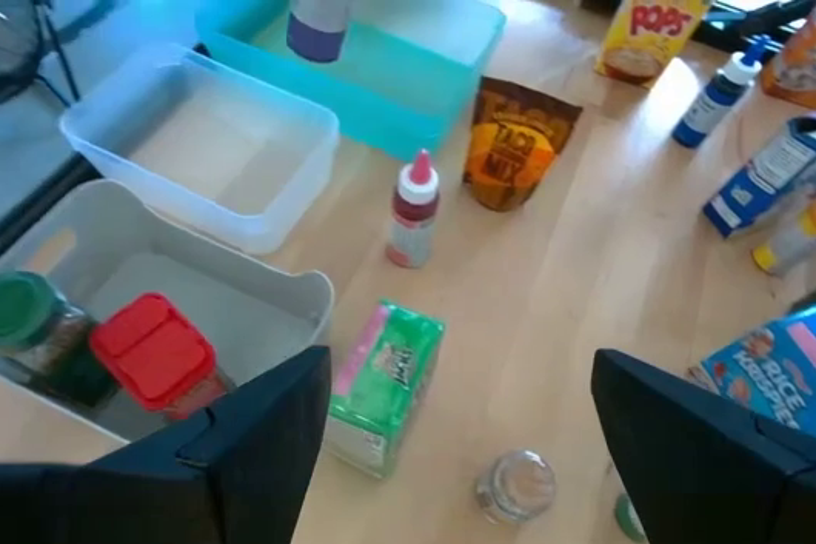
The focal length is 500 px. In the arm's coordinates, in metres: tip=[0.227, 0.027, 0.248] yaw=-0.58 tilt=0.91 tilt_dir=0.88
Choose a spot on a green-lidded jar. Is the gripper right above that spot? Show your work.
Green-lidded jar: at (6, 313)
Spot straight below the gripper: (376, 515)
Gap right in the image ≈ -0.202 m
Gap up in the image ≈ 0.078 m
Image right, in the arm's axes = (cos(yaw), sin(yaw)) = (cos(-0.58), sin(-0.58)) = (0.836, -0.548)
Image up, in the arm's axes = (-sin(yaw), cos(yaw)) = (0.548, 0.836)
Move = gap right × image right + gap up × image up = -0.202 × (0.836, -0.548) + 0.078 × (0.548, 0.836) = (-0.126, 0.176) m
Target = tip + move = (0.227, 0.027) + (-0.126, 0.176) = (0.101, 0.203) m
Length of the move = √((-0.126)² + 0.176²) = 0.216 m
Lined up (within 0.02 m)? 0.216 ≥ 0.02, so no
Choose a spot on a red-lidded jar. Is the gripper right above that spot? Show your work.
Red-lidded jar: at (150, 342)
Spot straight below the gripper: (376, 515)
Gap right in the image ≈ -0.138 m
Gap up in the image ≈ 0.078 m
Image right, in the arm's axes = (cos(yaw), sin(yaw)) = (cos(-0.58), sin(-0.58)) = (0.836, -0.548)
Image up, in the arm's axes = (-sin(yaw), cos(yaw)) = (0.548, 0.836)
Move = gap right × image right + gap up × image up = -0.138 × (0.836, -0.548) + 0.078 × (0.548, 0.836) = (-0.073, 0.141) m
Target = tip + move = (0.227, 0.027) + (-0.073, 0.141) = (0.154, 0.168) m
Length of the move = √((-0.073)² + 0.141²) = 0.159 m
Lined up (within 0.02 m)? 0.159 ≥ 0.02, so no
